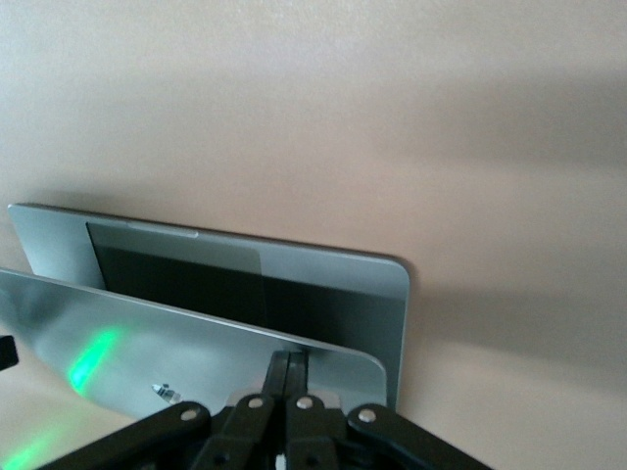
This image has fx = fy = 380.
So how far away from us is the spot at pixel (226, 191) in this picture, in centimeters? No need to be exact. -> 22
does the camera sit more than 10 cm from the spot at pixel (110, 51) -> yes
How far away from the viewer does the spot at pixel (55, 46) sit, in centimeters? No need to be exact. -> 22
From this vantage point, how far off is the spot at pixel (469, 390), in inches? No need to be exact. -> 9
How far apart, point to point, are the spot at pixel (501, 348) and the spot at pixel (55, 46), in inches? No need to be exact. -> 12
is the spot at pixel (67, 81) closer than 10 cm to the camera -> no
